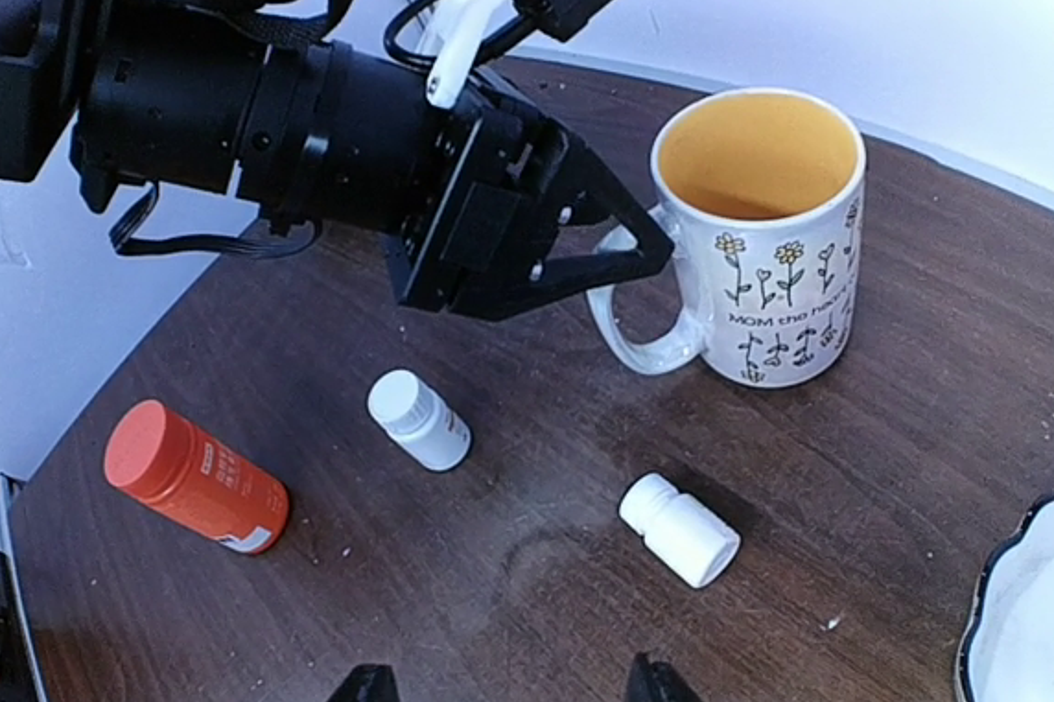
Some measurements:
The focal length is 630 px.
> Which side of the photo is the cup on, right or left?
Right.
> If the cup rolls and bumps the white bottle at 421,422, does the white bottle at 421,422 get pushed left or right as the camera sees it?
Left.
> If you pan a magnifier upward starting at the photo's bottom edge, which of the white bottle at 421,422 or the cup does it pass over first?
The white bottle.
